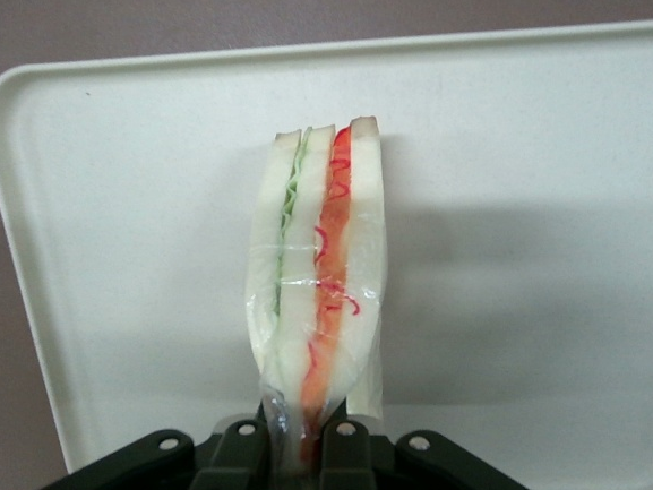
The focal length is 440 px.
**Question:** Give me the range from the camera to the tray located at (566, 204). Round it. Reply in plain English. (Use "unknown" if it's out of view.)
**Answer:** Maybe 22cm.

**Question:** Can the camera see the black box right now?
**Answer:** No

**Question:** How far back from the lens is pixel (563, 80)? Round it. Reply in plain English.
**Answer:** Pixel (563, 80) sits about 21cm away.

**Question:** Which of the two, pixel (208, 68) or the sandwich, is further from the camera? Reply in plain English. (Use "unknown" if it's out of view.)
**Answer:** Pixel (208, 68) is the more distant one.

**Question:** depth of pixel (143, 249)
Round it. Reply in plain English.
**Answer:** 25cm from the camera.

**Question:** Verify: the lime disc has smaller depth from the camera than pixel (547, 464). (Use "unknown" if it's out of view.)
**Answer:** unknown

